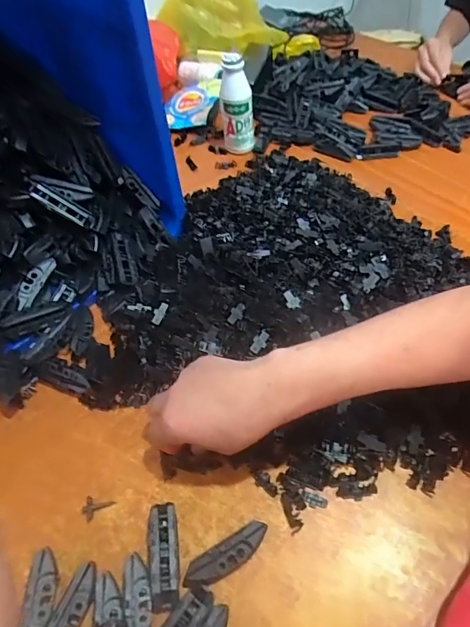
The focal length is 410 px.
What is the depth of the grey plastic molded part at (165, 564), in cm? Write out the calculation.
Edge pixels: (160, 503), (166, 610)
Real size: about 8.6 cm
Size in pixels = sqrt((166 - 160)^2 + (610 - 503)^2) = 107 px
Depth = focal length * real size / size in pixels = 410 * 8.6 / 107 = 33.0 cm
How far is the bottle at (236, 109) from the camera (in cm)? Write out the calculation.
Edge pixels: (232, 52), (239, 154)
Real size: about 16.2 cm
Size in pixels = sqrt((239 - 232)^2 + (154 - 52)^2) = 102 px
Depth = focal length * real size / size in pixels = 410 * 16.2 / 102 = 65.1 cm
